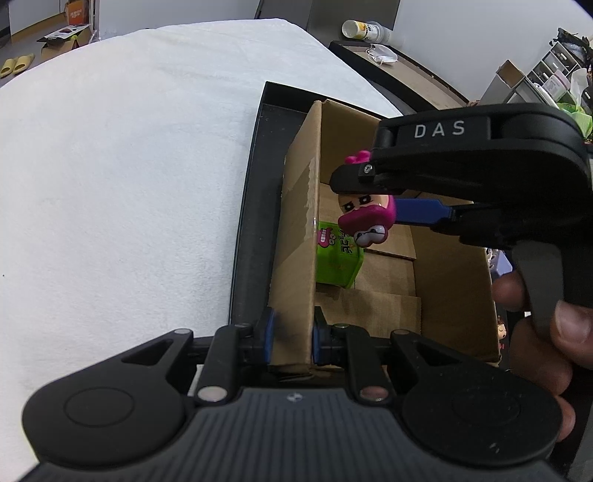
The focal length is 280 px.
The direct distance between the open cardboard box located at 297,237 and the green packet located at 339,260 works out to 5.7 cm.
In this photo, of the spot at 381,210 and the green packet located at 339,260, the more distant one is the green packet located at 339,260.
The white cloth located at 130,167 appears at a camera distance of 23.4 cm.
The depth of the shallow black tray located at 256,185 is 26.5 cm.
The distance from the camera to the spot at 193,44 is 36.3 cm.
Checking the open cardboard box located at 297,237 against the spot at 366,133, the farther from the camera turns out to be the spot at 366,133.
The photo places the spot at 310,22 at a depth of 57.6 cm.
